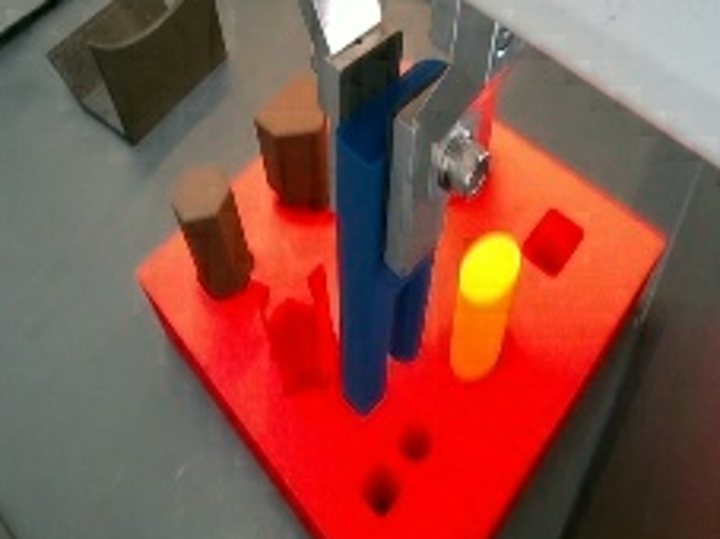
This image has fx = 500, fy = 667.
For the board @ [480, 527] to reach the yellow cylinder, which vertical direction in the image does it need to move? up
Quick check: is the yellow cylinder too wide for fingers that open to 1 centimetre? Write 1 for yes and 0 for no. 1
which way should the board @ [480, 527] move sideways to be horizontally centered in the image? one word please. left
